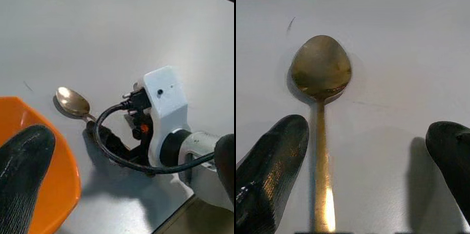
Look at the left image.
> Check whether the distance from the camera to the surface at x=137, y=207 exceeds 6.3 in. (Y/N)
Y
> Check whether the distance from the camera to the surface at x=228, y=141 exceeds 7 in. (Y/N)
N
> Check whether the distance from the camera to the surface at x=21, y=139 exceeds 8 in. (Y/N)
N
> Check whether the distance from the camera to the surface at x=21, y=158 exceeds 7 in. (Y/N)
N
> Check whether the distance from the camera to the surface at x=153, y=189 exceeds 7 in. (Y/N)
Y
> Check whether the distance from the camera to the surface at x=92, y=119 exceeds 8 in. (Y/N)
Y
